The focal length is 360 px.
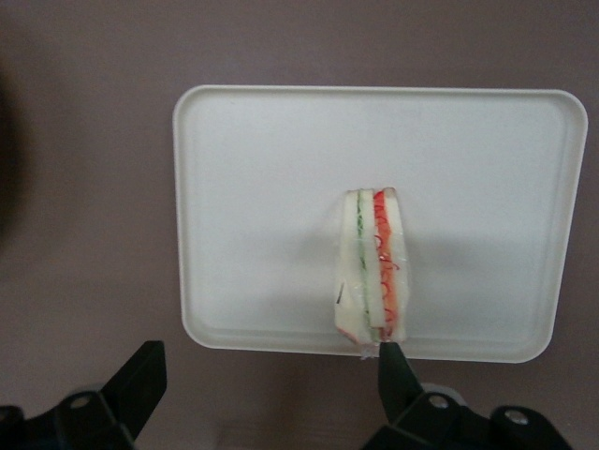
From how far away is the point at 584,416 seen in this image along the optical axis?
386 millimetres

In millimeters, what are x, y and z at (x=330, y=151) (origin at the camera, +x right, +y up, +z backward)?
(28, 75, -348)

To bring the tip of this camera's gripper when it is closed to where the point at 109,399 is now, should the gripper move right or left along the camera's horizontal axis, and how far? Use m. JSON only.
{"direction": "left", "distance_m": 0.048}

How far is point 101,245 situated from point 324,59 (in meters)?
0.295

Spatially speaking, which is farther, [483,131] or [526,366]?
[526,366]

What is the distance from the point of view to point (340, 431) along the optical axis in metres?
0.409

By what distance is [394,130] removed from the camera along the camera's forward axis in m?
0.341

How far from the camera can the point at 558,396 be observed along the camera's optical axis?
1.257 feet

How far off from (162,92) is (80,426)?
324 mm

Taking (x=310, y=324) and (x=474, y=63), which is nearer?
(x=474, y=63)

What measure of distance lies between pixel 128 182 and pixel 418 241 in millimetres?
299

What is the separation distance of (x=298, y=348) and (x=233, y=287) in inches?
3.74

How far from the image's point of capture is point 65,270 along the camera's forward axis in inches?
15.43

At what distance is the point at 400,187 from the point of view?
0.351m

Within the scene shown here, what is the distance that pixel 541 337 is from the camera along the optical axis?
1.218 ft

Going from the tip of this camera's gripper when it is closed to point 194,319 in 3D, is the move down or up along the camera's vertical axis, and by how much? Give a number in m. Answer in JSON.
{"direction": "down", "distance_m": 0.044}

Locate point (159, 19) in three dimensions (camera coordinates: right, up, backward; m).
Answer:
(-0.133, 0.197, -0.337)

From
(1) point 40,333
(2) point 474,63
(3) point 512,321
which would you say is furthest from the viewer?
(1) point 40,333

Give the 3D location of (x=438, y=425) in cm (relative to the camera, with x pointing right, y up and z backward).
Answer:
(3.5, -5.1, -9.4)

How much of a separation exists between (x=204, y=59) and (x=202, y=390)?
13.79 inches

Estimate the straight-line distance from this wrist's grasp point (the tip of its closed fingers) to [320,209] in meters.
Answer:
0.212

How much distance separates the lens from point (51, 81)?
353mm

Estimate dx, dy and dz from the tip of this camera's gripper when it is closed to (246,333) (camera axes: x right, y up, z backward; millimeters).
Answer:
(-48, -59, -228)

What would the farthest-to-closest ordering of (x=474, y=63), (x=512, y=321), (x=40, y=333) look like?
(x=40, y=333) > (x=512, y=321) > (x=474, y=63)

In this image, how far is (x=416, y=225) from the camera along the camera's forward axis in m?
0.357

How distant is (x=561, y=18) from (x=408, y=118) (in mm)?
151

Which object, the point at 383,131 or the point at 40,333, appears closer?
the point at 383,131
